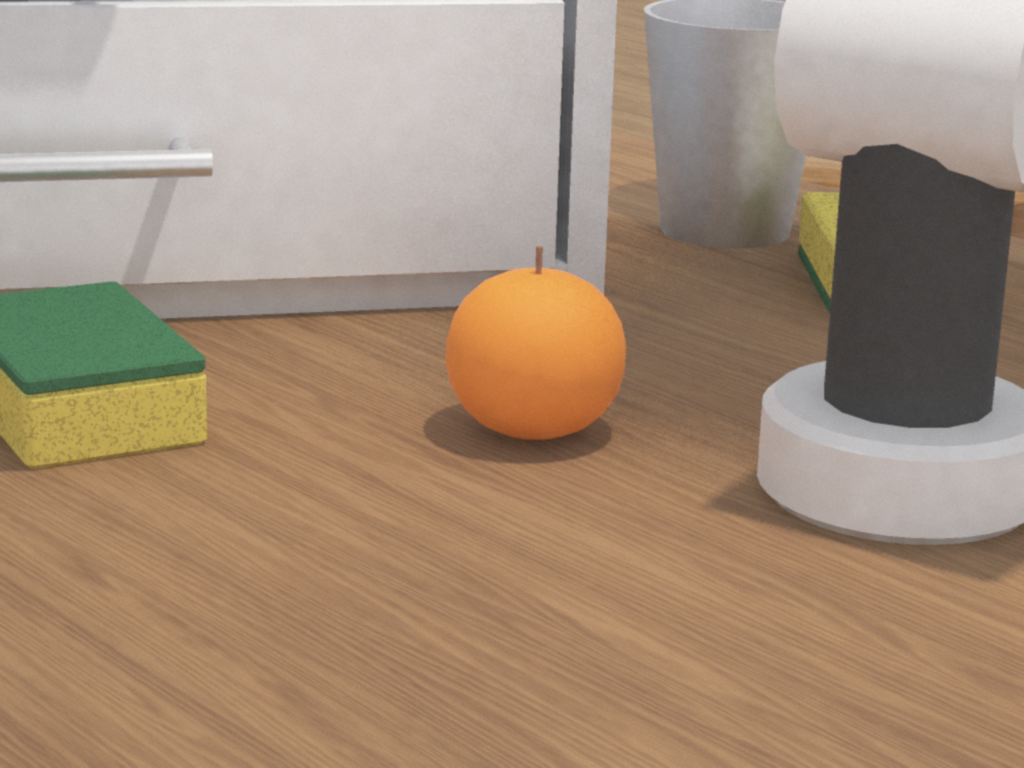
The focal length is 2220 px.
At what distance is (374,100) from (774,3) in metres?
0.27

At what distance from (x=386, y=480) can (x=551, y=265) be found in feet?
0.70

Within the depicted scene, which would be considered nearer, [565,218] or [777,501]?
[777,501]

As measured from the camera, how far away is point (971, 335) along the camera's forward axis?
2.413 ft

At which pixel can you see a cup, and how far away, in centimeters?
[719,123], 104.9 centimeters

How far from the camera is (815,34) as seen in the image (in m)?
0.71

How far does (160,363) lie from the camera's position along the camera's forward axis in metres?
0.79

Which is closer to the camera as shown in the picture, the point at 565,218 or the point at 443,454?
the point at 443,454

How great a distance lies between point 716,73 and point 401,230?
189 mm

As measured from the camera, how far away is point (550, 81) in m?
0.94

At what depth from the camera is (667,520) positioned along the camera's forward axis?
29.55 inches

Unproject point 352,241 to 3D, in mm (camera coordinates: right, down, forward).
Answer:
(-68, -60, 941)

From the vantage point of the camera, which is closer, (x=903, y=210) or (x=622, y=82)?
(x=903, y=210)

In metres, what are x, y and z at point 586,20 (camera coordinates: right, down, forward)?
(0.032, -0.155, 0.944)

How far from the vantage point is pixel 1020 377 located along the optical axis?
904 millimetres

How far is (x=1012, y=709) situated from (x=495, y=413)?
240 mm

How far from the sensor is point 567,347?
30.97 inches

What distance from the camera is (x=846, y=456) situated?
731mm
